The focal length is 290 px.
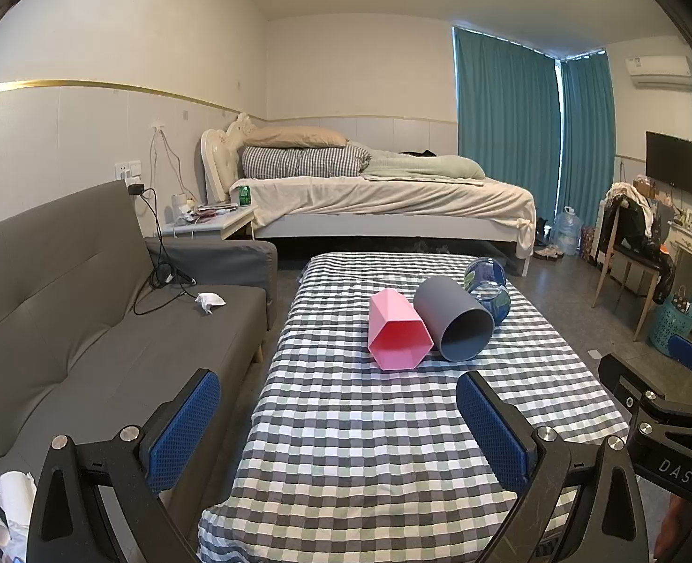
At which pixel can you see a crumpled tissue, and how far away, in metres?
(210, 302), 0.787 metres

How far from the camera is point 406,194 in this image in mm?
1604

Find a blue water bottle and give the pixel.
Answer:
(489, 285)

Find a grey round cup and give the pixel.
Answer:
(454, 318)

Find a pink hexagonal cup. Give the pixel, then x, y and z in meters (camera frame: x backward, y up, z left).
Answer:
(395, 330), at (-0.283, -0.049, -0.049)

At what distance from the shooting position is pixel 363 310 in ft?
1.328

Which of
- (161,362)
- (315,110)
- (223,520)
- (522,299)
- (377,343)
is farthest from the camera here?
(315,110)

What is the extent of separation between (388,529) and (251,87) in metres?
3.022

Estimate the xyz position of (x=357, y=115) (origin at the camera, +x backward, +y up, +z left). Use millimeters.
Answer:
(-2745, 1785, -140)

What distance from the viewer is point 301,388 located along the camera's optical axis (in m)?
0.272

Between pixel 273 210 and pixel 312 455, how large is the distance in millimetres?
1602

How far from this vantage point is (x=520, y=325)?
1.193 ft

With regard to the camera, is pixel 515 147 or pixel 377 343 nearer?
pixel 377 343

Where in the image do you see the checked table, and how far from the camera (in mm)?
[372, 438], 216 mm

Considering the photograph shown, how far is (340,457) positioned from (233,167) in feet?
6.210

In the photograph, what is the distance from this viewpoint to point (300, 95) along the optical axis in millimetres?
2654

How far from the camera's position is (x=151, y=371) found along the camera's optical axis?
54.1 centimetres

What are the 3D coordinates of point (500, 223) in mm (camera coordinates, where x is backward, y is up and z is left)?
(-1613, 373, -976)

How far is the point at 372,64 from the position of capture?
8.211 ft

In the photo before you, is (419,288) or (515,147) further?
(515,147)

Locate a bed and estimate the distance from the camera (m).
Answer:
[372,194], 1.616 m

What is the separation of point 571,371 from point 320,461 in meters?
0.312

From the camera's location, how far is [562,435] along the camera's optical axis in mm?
186
